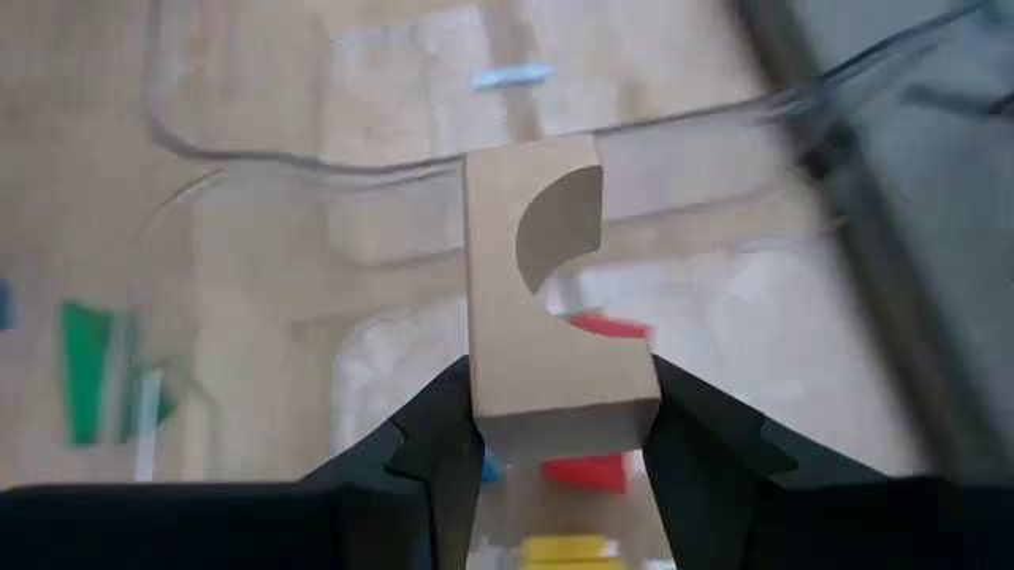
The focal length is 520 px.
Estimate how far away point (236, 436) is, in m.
0.218
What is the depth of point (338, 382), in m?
0.223
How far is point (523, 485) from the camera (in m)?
0.204
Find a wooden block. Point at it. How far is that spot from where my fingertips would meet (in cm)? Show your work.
Where the fingertips would meet: pixel (561, 374), depth ~ 10.9 cm
Wooden block: pixel (564, 385), depth ~ 8.4 cm
Ahead = object depth - fingertip depth = 8.4 - 10.9 = -2.5 cm
Right of the fingertips ~ -0.2 cm
Down from the fingertips ~ -0.2 cm
Straight-line distance = sqrt(ahead**2 + right**2 + down**2) = sqrt((-2.5)**2 + (-0.2)**2 + (-0.2)**2) = 2.5 cm
